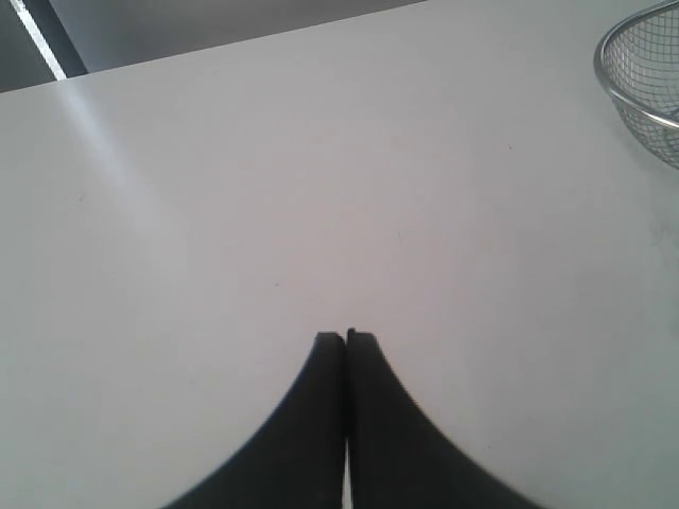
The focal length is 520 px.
Depth of the point at x=247, y=210 from the viewer in mm?
Answer: 409
Checking: how far is the point at x=534, y=237 from my camera right now in mm?
Answer: 328
Report the depth value at the point at x=39, y=388. Measure in mm.
Answer: 305
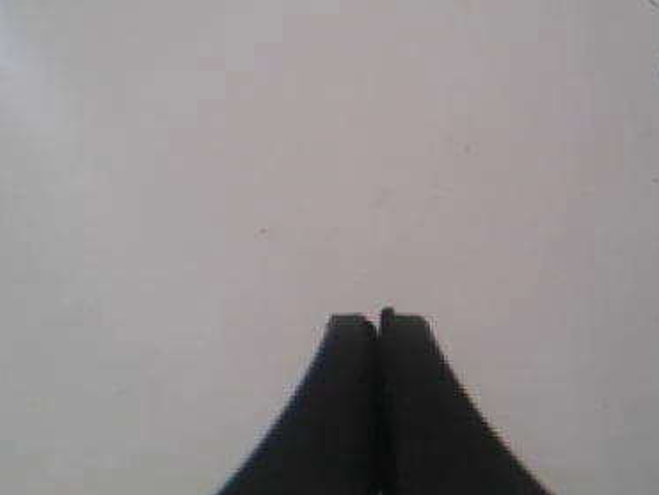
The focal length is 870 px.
Depth of the point at x=322, y=293 from the viewer in mm?
Answer: 312
Checking: how far is the point at x=267, y=348 from my camera right now in mm?
Answer: 301
Report the depth value at the point at x=450, y=66. Measure in mm.
Answer: 391
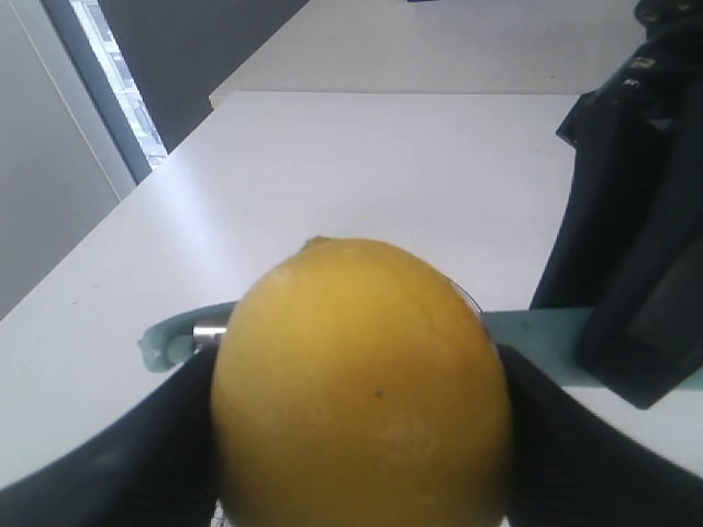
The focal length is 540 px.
Depth of the point at x=590, y=281 from the viewer in mm?
Answer: 160
Checking: how far is the point at x=458, y=464 from my camera right now in mm?
Answer: 84
Report the depth value at the point at x=134, y=312. Measure in mm.
Answer: 545
